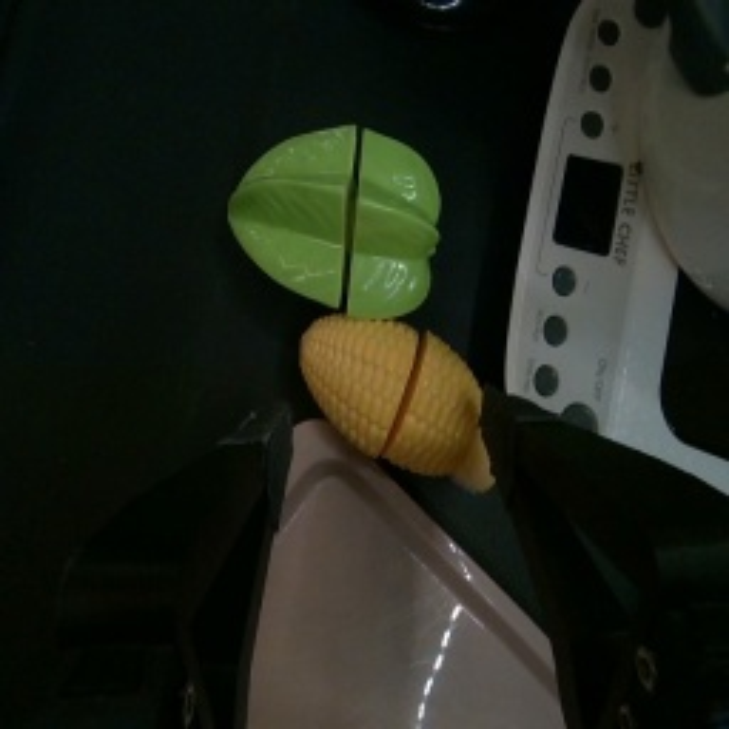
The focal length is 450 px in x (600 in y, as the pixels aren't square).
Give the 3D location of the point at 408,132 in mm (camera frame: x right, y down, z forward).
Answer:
(18, -74, 192)

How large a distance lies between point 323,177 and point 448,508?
0.11 meters

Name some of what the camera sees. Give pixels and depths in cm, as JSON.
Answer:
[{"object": "pink big plate", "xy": [388, 627], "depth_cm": 17.6}, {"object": "corn", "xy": [400, 394], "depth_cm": 15.0}, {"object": "white box", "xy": [633, 200], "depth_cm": 16.3}]

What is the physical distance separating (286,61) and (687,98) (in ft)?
0.49

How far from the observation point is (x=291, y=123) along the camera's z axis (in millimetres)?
188

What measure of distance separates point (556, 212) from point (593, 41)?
0.177ft

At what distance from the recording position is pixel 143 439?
171 millimetres

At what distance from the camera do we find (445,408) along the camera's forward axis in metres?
0.15

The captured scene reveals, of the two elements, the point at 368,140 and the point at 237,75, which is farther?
the point at 237,75

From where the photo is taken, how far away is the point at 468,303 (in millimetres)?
188

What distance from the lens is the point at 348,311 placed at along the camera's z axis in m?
0.16

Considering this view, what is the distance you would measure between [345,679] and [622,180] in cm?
17.6

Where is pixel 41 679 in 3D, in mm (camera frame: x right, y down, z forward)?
(-117, 85, 160)

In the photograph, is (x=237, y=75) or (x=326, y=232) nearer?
(x=326, y=232)

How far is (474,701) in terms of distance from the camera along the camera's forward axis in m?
0.18

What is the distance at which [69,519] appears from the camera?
6.51 inches

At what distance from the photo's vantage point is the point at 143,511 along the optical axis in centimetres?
8.6
